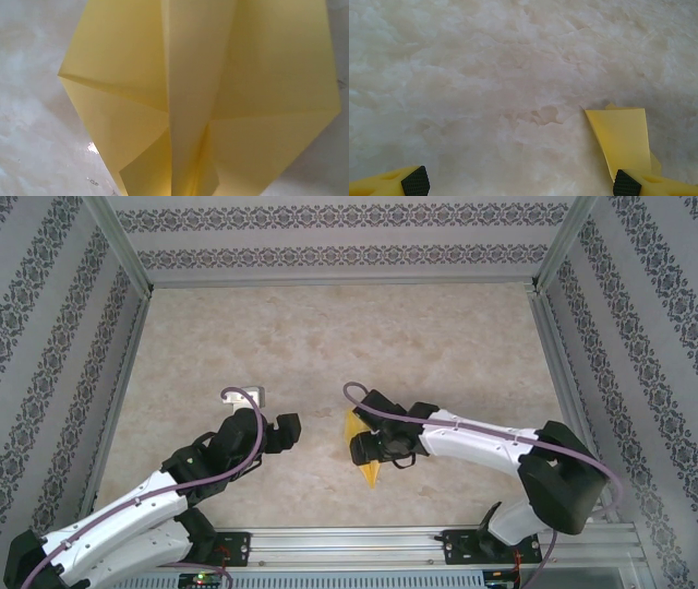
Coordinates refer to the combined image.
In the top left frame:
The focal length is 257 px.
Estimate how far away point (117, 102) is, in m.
0.098
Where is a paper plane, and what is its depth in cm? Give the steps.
Pixel: (252, 77)
Endpoints: (80, 116), (335, 116)
Size in pixels = 335 − 80 = 255 px
True size ≈ 10.0 cm
Depth = focal length × true size ÷ size in pixels = 257 × 10.0 ÷ 255 = 10.1 cm
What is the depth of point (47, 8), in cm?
13.3
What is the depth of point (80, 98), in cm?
9.9
